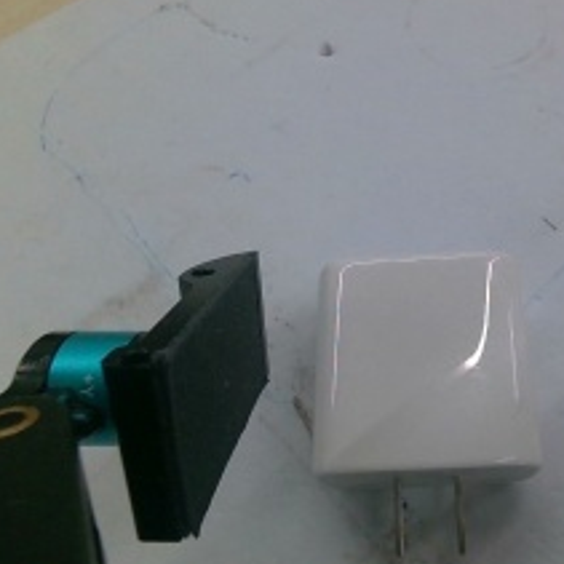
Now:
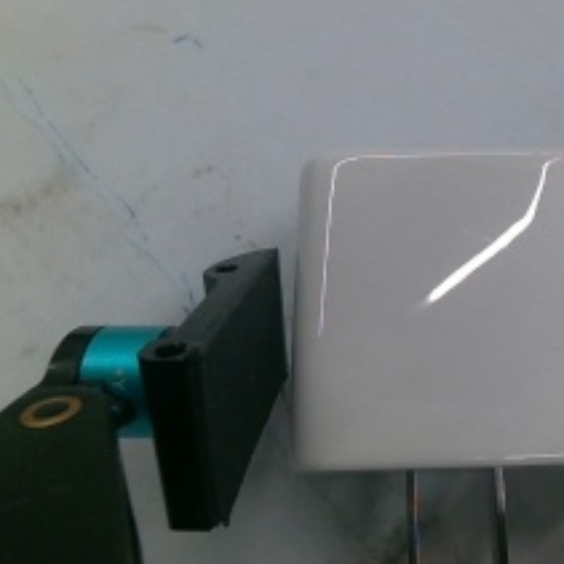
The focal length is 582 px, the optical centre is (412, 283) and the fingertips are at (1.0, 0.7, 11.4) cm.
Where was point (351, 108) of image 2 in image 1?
[357, 222]
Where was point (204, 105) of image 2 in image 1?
[252, 224]
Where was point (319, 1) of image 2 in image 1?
[334, 141]
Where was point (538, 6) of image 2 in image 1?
[496, 136]
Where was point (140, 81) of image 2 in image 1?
[206, 208]
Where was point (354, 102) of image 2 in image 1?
[359, 218]
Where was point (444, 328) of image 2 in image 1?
[416, 378]
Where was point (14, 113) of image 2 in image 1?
[118, 235]
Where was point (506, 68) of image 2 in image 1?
[472, 185]
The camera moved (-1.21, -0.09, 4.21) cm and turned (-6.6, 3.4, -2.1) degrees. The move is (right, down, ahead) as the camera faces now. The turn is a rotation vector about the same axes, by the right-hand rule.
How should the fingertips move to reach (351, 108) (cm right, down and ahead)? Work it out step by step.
In image 1: (357, 222)
Lens distortion: small
Corrected for the turn = (357, 222) rotated by (6.6, -3.4, 2.1) degrees = (324, 150)
Disparity in y = 150 - 108 = 42 px
Pixels from centre = 150 - 283 = -133 px
Depth = (focal length * move down - pixels from centre * move ahead) / disparity = (582 * (-0.09) - (-133) * 4.21) / 42 = (-52.38 - (-559.93)) / 42 = 507.55 / 42 = 12.1 cm
Right of the camera = (x - centre x) * depth / focal length = (351 - 412) * 12.1 / 582 = -1.3 cm
Down from the camera = (y - centre y) * depth / focal length = (108 - 283) * 12.1 / 582 = -3.6 cm
Offset = (right, down, depth) - fingertips = (-1.3, -3.6, 12.1) - (1.0, 0.7, 11.4) = (-2.3, -4.3, 0.7) cm
Would the fingertips close on that exact spot? no
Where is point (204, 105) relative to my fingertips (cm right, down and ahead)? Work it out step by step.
In image 1: (252, 224)
Lens distortion: small
Corrected for the turn = (252, 224) rotated by (6.6, -3.4, 2.1) degrees = (214, 147)
Disparity in y = 147 - 105 = 42 px
Pixels from centre = 147 - 283 = -136 px
Depth = (focal length * move down - pixels from centre * move ahead) / disparity = (582 * (-0.09) - (-136) * 4.21) / 42 = (-52.38 - (-572.56)) / 42 = 520.18 / 42 = 12.4 cm
Right of the camera = (x - centre x) * depth / focal length = (204 - 412) * 12.4 / 582 = -4.4 cm
Down from the camera = (y - centre y) * depth / focal length = (105 - 283) * 12.4 / 582 = -3.8 cm
Offset = (right, down, depth) - fingertips = (-4.4, -3.8, 12.4) - (1.0, 0.7, 11.4) = (-5.4, -4.5, 1.0) cm
Would the fingertips close on that exact spot? no
